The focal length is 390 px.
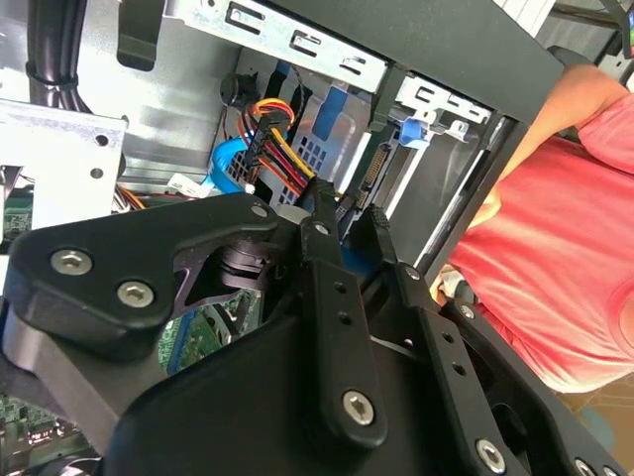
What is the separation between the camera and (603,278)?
643 mm

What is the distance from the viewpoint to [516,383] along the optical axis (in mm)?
97

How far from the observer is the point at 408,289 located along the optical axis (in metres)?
0.117

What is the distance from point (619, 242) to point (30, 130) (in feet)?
2.529

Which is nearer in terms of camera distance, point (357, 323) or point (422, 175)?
point (357, 323)

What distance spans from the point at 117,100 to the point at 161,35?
52mm

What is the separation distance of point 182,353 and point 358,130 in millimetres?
300

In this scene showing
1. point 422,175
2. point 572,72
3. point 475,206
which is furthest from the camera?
point 572,72

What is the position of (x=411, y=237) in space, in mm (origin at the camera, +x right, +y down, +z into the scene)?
(67, 1, 275)

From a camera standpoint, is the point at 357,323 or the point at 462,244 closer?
the point at 357,323

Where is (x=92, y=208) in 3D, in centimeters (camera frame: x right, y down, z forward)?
(-6.9, -0.8, 12.0)

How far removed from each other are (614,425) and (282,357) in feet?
8.643

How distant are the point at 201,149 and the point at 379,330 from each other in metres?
0.251

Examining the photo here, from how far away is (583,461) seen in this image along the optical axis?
0.256 feet

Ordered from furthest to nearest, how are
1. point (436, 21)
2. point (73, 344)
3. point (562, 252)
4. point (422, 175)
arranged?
1. point (562, 252)
2. point (422, 175)
3. point (436, 21)
4. point (73, 344)

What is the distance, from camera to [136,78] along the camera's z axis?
258 millimetres

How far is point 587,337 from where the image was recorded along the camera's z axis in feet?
2.261

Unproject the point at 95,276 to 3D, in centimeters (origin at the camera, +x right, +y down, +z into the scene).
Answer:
(-3.8, 0.7, 6.7)

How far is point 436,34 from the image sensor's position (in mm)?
151

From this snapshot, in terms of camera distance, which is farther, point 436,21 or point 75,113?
point 436,21

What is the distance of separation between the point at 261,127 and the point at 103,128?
0.277 ft

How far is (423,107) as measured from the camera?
176 millimetres

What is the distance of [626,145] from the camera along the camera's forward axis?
2.023ft
